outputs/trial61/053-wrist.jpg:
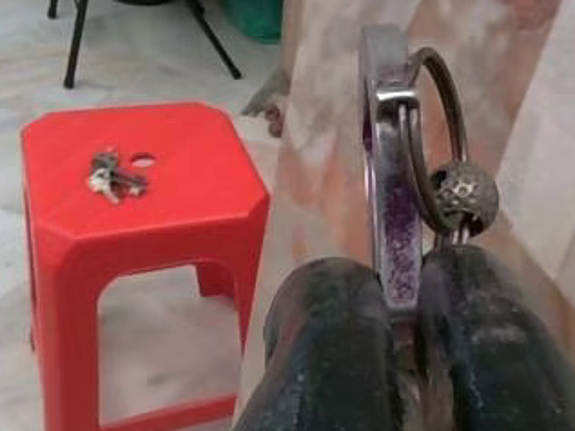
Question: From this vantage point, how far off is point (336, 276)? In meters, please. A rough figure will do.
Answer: 0.09

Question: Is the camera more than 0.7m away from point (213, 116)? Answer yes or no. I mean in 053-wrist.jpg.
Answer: yes

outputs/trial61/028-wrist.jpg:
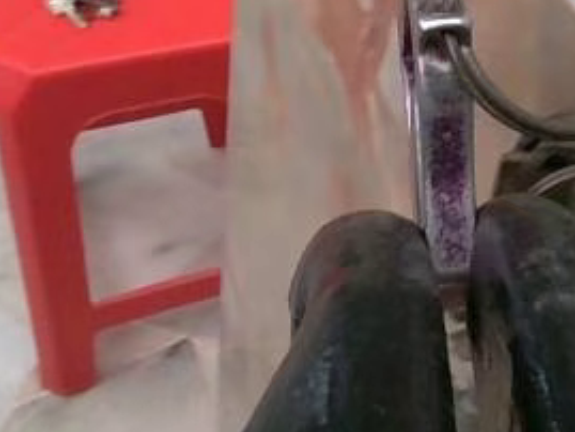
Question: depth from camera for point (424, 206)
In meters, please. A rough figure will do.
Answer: 0.12

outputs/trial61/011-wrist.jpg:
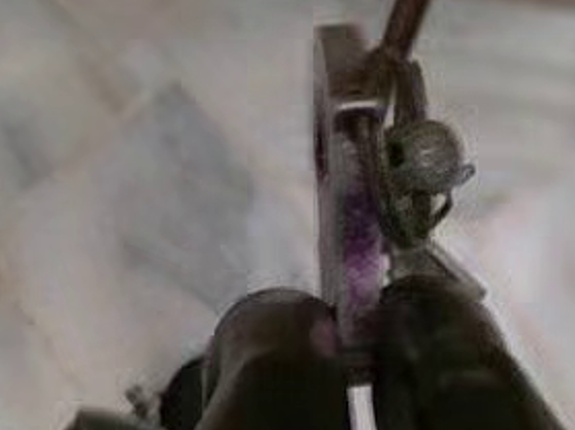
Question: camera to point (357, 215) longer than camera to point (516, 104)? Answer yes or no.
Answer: no

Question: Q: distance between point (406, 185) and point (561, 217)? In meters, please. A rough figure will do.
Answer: 0.59

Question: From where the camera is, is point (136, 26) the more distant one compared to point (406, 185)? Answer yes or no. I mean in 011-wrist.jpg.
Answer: yes

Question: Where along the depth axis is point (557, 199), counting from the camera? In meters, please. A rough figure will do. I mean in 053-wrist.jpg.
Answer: 0.17

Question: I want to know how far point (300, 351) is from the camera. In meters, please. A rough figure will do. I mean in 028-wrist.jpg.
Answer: 0.07

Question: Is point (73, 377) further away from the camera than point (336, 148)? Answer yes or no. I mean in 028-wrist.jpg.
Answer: yes

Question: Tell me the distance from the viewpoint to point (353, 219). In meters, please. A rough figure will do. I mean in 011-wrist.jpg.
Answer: 0.10

